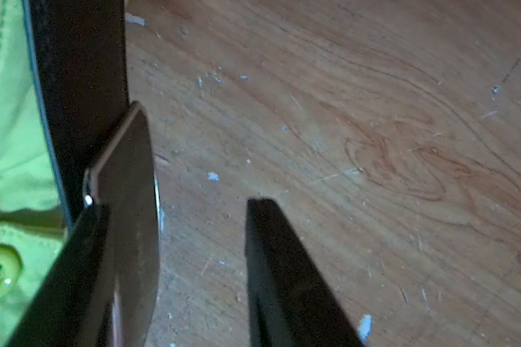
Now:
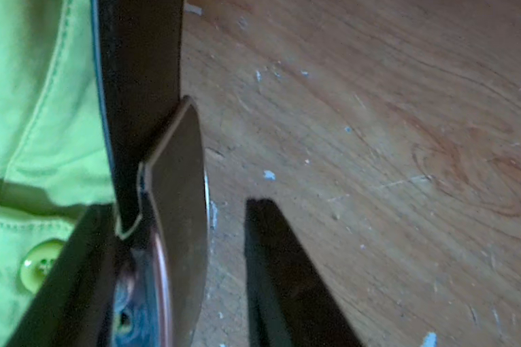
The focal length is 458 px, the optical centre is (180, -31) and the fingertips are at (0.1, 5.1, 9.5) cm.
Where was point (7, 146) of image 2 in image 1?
out of view
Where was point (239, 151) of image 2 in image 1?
[183, 155]
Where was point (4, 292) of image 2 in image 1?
out of view
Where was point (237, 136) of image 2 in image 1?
[181, 141]
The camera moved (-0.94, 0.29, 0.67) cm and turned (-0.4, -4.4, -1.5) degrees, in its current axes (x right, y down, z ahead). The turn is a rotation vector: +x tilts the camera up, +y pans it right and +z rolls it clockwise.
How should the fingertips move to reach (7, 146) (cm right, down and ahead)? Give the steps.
In image 1: out of view, so can't triangulate
Depth: about 11.1 cm
Right of the camera: about -4.2 cm
Down from the camera: about 4.0 cm
From the fingertips = (right, down, depth) - fingertips = (-4.2, 4.0, 11.1) - (0.1, 5.1, 9.5) = (-4.3, -1.1, 1.6) cm
Between the fingers? no
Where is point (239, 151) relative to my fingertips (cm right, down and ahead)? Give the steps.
In image 1: (183, 155)
Lens distortion: small
With the camera's turn undone = (183, 155) rotated by (0.4, 4.4, 1.5) degrees = (213, 152)
Shift in x = 213 - 239 = -26 px
Pixels from centre = 213 - 180 = 33 px
Depth = (focal length * move right - pixels from centre * move ahead) / shift = (458 * (-0.94) - 33 * 0.67) / (-26) = (-430.52 - 22.11) / (-26) = -452.63 / (-26) = 17.4 cm
Right of the camera: about 2.2 cm
Down from the camera: about 6.5 cm
From the fingertips = (right, down, depth) - fingertips = (2.2, 6.5, 17.4) - (0.1, 5.1, 9.5) = (2.1, 1.4, 7.9) cm
Between the fingers? no
